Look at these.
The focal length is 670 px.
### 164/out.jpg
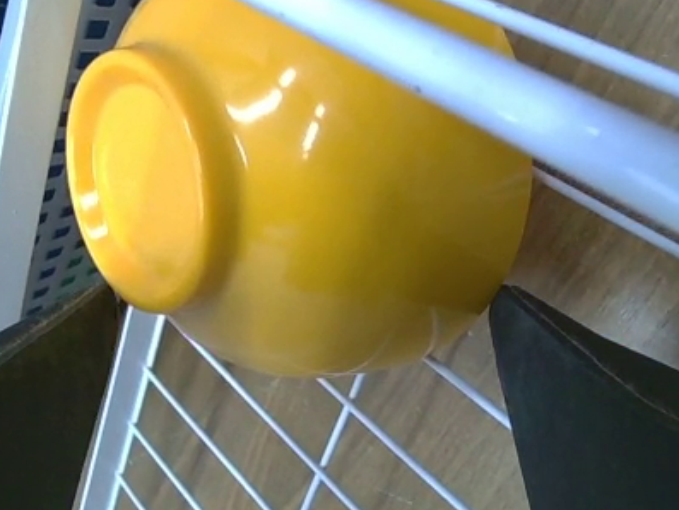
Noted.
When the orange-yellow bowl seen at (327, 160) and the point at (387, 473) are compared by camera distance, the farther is the point at (387, 473).
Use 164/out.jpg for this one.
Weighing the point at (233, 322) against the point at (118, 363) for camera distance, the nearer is the point at (233, 322).
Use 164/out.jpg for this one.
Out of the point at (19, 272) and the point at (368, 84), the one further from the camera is the point at (19, 272).
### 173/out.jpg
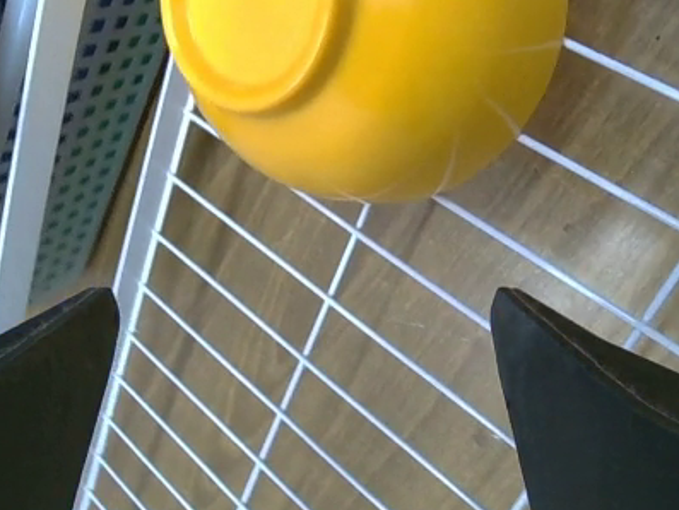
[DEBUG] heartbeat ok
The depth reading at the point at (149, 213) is 26.3cm.
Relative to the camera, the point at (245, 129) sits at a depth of 16.2cm.
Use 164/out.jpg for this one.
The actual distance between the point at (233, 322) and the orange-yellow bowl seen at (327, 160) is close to 4.0cm.
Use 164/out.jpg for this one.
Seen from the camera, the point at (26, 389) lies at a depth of 10.6cm.
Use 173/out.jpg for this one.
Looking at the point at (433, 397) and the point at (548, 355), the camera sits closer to the point at (548, 355).
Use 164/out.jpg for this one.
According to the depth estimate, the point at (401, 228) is 12.5cm from the camera.
